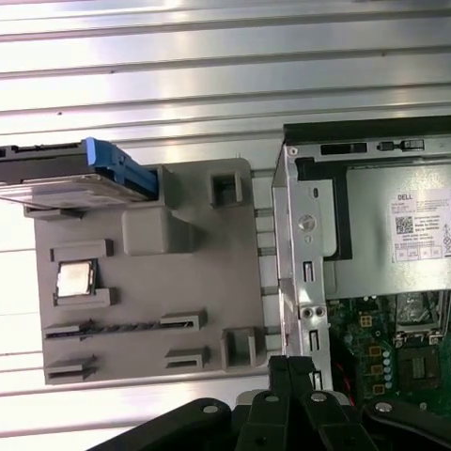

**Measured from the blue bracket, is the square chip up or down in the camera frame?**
down

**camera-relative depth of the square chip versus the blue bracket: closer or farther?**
farther

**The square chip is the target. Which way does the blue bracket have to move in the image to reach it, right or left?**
right

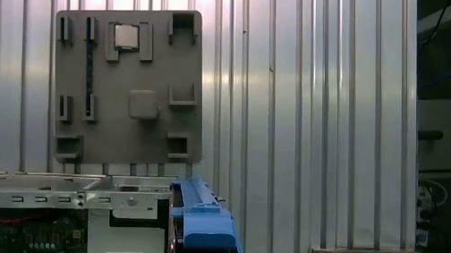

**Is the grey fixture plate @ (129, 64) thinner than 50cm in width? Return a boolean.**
true

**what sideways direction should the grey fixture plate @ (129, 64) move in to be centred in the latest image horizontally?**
right

